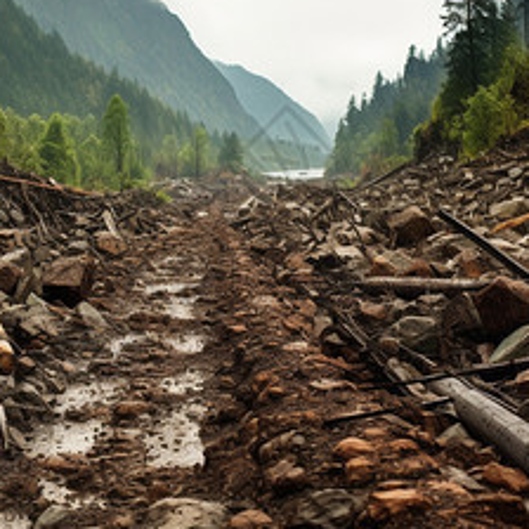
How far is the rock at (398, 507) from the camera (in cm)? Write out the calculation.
Edge pixels: (366, 512), (429, 499)
Real size ≈ 36.7 cm
Size in pixels = √((429 − 366)² + (512 − 499)²) = 64 px
Focal length ≈ 470 px
Depth = focal length × real size / size in pixels = 470 × 36.7 / 64 = 269.5 cm
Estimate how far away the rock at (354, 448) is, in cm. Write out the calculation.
Edge pixels: (333, 451), (372, 444)
Real size ≈ 29.3 cm
Size in pixels = √((372 − 333)² + (451 − 444)²) = 40 px
Depth = focal length × real size / size in pixels = 470 × 29.3 / 40 = 344.3 cm
